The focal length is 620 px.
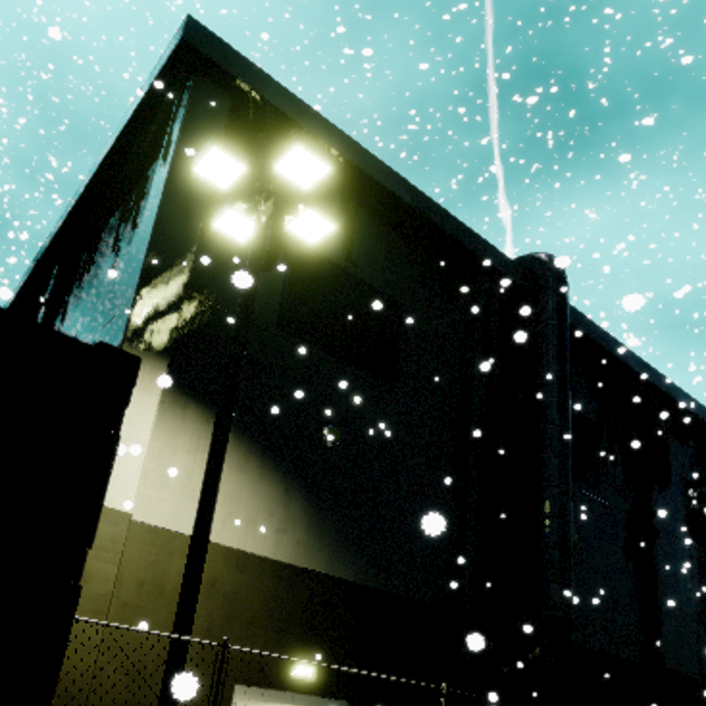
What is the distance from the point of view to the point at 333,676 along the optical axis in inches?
490

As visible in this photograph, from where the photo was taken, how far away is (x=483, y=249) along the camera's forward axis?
770 inches

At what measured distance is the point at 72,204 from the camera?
18.7m

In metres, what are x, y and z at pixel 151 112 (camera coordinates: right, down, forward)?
(-5.02, -5.84, 15.41)

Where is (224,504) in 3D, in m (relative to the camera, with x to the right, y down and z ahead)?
(-2.61, 3.07, 11.94)

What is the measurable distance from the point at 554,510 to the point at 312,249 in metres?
9.22

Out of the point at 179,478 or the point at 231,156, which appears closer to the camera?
the point at 231,156

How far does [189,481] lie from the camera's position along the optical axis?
456 inches

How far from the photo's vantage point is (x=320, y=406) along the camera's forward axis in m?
14.6

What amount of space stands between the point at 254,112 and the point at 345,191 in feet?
10.7

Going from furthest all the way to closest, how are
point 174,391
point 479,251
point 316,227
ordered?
point 479,251 > point 174,391 > point 316,227

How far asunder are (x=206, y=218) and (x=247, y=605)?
331 inches

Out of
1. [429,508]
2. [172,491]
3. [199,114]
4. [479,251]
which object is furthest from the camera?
[479,251]

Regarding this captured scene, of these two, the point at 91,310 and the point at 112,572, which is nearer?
the point at 112,572

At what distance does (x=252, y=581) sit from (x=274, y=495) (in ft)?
6.23

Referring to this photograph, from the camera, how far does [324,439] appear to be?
14.3 metres

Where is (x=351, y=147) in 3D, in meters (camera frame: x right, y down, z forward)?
(-0.17, -5.13, 16.61)

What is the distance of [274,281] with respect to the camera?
1476cm

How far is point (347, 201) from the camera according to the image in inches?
685

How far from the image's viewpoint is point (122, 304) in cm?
1197

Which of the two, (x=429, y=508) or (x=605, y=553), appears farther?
(x=605, y=553)

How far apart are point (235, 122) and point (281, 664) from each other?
1245 centimetres

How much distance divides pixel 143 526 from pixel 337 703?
586 cm
